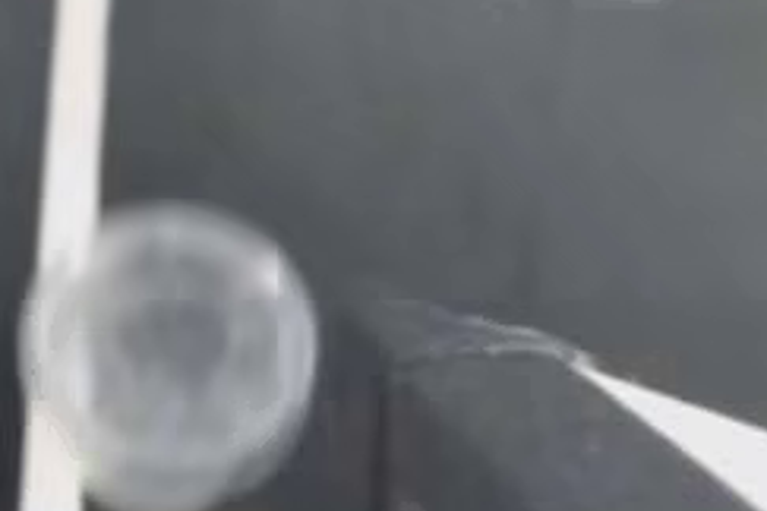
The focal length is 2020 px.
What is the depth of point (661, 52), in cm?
37.4
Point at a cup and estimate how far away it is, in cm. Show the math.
Position in the image: (168, 354)
Edge pixels: (101, 221), (252, 488)
Span in pixels = sqrt((252 - 101)^2 + (488 - 221)^2) = 307 px
Real span ≈ 4.8 cm
Depth = focal length * real span / span in pixels = 2020 * 4.8 / 307 = 31.6 cm
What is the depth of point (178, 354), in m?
0.313
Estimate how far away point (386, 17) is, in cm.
37.5
